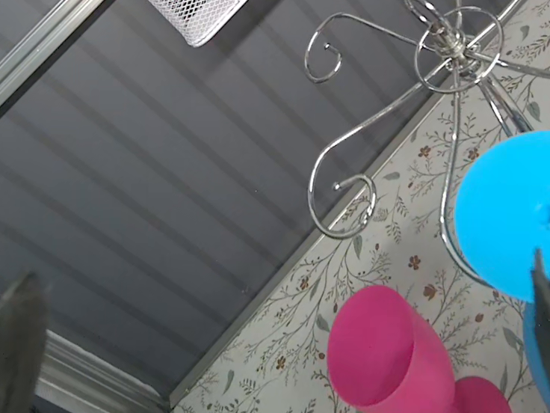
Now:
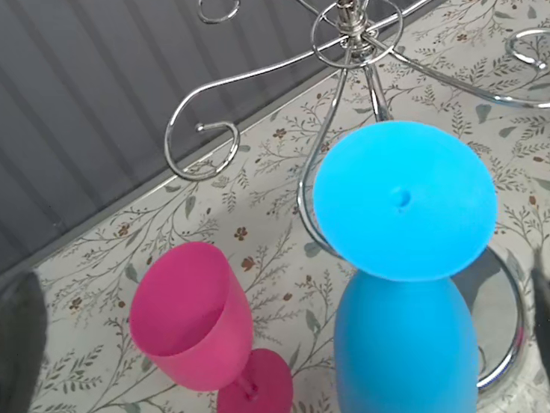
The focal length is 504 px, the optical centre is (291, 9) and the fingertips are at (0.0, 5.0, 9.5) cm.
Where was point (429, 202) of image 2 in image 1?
out of view
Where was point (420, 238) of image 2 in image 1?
out of view
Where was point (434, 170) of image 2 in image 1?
out of view
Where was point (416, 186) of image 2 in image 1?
out of view
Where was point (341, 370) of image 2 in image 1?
[545, 395]
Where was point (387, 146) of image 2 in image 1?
[511, 167]
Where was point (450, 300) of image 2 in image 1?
out of view
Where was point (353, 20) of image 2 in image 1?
[450, 42]
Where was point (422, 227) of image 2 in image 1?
out of view
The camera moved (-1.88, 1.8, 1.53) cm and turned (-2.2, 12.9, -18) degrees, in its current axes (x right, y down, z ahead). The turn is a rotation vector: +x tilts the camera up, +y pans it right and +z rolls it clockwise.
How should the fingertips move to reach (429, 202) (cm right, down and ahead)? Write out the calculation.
In image 1: out of view, so can't triangulate
Depth ≈ 21.0 cm
Right of the camera ≈ 5.8 cm
Down from the camera ≈ 7.5 cm
Offset = (right, down, depth) - fingertips = (5.8, 7.5, 21.0) - (0.0, 5.0, 9.5) = (5.8, 2.5, 11.5) cm
Between the fingers? no
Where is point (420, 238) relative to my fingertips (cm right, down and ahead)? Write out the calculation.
In image 1: out of view, so can't triangulate
Depth ≈ 19.8 cm
Right of the camera ≈ 5.1 cm
Down from the camera ≈ 8.4 cm
Offset = (right, down, depth) - fingertips = (5.1, 8.4, 19.8) - (0.0, 5.0, 9.5) = (5.1, 3.4, 10.3) cm
Between the fingers? no
